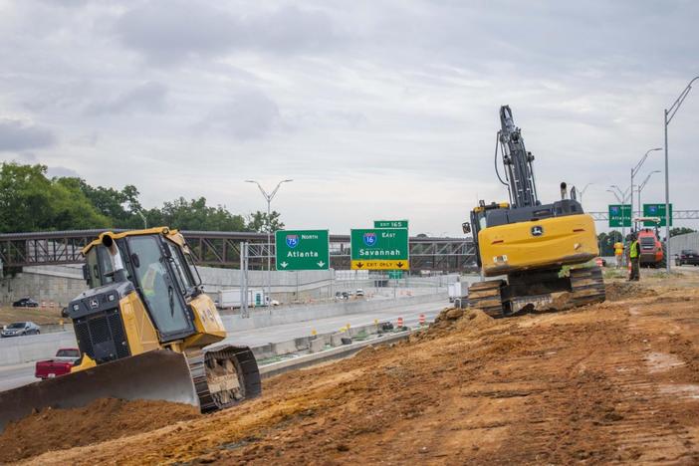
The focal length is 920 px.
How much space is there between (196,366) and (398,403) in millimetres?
4274

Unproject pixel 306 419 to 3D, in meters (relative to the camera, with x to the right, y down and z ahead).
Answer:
(-0.46, 2.00, 9.82)

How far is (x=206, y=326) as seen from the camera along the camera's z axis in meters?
14.2

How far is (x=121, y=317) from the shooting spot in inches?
520

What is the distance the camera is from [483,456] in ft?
22.5

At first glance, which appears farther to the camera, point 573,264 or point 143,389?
point 573,264

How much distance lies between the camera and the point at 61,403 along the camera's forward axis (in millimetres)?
12336

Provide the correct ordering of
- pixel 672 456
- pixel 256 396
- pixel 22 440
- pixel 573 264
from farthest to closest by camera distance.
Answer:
pixel 573 264 > pixel 256 396 > pixel 22 440 > pixel 672 456

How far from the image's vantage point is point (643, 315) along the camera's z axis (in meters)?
18.3

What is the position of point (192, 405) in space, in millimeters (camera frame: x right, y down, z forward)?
(-2091, 2303, 12227)

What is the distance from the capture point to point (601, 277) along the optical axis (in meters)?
23.7

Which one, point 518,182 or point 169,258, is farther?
point 518,182

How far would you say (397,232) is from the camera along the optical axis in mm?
67562

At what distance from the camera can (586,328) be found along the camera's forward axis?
16.1 m

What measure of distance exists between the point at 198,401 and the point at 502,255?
468 inches

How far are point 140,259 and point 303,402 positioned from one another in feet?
12.4

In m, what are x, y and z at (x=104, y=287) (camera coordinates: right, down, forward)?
(-3.63, 0.80, 13.57)

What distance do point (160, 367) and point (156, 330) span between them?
4.52ft

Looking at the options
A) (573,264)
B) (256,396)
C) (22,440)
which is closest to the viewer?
(22,440)

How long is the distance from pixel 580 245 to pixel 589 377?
42.0 ft

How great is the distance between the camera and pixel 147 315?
13375 mm

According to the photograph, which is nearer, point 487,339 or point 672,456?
point 672,456

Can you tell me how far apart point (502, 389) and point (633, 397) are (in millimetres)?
1721
